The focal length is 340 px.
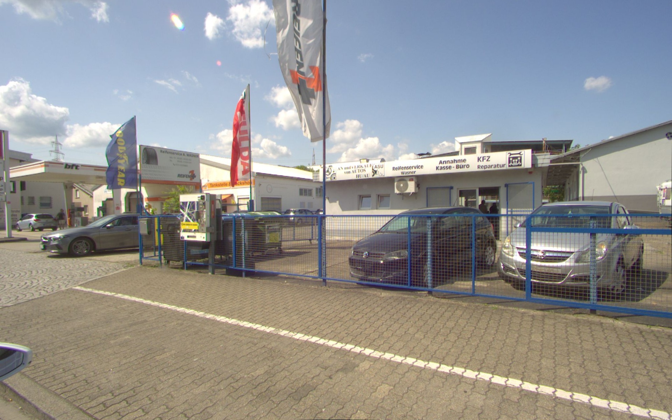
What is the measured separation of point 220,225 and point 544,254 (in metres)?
6.42

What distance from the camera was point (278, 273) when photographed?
8.14 meters

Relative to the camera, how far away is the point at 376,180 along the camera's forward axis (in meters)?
15.9

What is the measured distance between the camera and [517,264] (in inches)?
197

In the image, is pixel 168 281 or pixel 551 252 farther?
pixel 168 281

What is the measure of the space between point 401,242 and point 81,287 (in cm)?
625

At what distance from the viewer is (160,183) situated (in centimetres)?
991

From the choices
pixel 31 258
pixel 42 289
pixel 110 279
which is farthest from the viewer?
pixel 31 258

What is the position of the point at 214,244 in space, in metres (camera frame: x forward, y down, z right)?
(8.12, 0.64, -2.89)

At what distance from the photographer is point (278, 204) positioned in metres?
32.7

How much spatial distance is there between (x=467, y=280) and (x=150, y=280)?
21.2 ft

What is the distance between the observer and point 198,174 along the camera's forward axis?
36.2 feet

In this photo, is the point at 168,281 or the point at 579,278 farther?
the point at 168,281

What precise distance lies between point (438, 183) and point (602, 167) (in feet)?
68.8

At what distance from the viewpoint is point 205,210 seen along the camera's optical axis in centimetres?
754

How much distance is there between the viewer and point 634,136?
2599 cm

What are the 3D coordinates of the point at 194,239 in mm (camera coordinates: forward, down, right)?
(7739, 510, -3199)

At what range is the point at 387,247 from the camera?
5881 millimetres

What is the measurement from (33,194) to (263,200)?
3929cm

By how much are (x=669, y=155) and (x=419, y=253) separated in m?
30.6

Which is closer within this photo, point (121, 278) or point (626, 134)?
point (121, 278)

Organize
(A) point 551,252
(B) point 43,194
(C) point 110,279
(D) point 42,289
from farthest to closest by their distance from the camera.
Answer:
(B) point 43,194 > (C) point 110,279 > (D) point 42,289 > (A) point 551,252

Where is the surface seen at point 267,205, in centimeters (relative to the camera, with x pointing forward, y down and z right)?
(3144, -93, -627)
